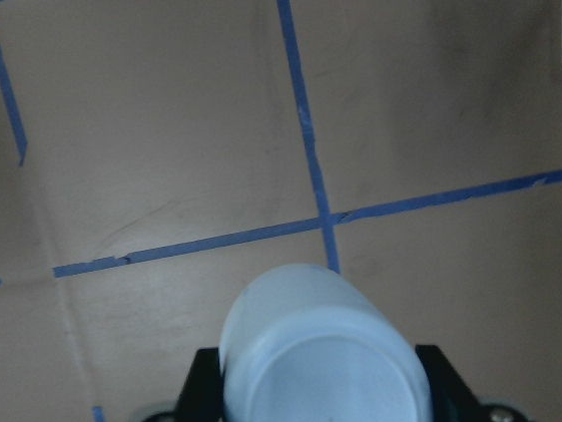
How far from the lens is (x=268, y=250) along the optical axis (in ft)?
1.347

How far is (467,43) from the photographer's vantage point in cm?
36.4

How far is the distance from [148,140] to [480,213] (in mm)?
287

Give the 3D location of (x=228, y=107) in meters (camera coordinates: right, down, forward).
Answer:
(-0.043, -0.086, 0.386)

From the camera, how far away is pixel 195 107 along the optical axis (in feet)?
1.272

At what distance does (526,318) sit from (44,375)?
44.9 centimetres

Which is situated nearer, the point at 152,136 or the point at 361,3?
the point at 361,3

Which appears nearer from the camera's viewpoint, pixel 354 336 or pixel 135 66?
pixel 354 336

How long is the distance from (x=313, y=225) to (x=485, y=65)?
0.620 ft

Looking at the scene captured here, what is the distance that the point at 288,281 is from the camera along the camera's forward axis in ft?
0.541

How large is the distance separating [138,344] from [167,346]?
0.090 feet

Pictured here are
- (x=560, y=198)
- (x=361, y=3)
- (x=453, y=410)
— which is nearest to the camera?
(x=453, y=410)

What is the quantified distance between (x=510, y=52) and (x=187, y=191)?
0.286m

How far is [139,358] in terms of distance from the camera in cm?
44.0

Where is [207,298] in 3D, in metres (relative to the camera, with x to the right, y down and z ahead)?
(-0.066, 0.079, 0.424)

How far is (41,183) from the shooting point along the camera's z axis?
1.343 ft

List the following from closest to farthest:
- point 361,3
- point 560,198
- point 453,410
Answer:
point 453,410
point 361,3
point 560,198

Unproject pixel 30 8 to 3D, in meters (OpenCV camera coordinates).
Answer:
(-0.206, -0.166, 0.378)

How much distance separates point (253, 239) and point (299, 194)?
56mm

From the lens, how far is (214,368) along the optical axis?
0.459 feet

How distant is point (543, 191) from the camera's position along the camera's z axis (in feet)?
1.266

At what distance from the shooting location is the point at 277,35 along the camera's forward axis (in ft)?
1.219

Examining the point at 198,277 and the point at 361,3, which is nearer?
the point at 361,3
